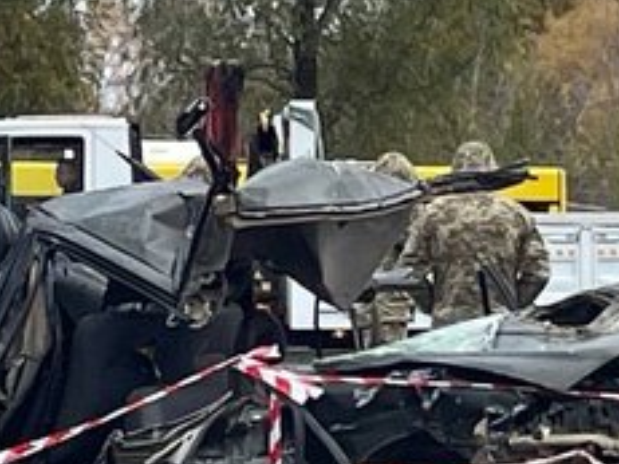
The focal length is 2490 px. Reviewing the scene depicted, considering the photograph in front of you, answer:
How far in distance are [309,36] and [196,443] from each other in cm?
3299

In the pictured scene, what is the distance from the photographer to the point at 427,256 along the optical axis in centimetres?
1161

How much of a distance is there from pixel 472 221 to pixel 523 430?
342cm

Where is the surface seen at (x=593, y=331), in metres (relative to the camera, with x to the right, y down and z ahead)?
(0.97, 0.34, 8.49)

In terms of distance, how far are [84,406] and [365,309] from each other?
91.5 inches

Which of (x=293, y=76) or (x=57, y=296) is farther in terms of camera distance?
(x=293, y=76)

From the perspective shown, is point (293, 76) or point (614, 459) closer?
point (614, 459)

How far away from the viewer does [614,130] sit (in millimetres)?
52388

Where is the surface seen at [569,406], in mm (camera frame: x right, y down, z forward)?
(857, 574, 8210)

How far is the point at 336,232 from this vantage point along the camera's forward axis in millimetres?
8324

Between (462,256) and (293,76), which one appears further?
(293,76)

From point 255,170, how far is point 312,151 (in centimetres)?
918

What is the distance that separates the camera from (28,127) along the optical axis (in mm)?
23941

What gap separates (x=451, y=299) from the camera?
1144cm

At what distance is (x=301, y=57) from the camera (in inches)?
1618

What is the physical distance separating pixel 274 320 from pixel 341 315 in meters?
0.52

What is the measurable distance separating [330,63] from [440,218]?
29617 millimetres

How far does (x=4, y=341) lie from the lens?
8.43 meters

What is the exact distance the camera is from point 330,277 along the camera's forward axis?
847cm

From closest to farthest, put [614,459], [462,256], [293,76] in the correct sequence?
[614,459] → [462,256] → [293,76]

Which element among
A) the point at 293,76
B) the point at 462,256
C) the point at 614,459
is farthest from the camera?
the point at 293,76

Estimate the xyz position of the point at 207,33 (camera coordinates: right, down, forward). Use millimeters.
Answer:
(-1679, -3263, 41254)

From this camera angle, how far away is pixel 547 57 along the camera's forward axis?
55.6 m
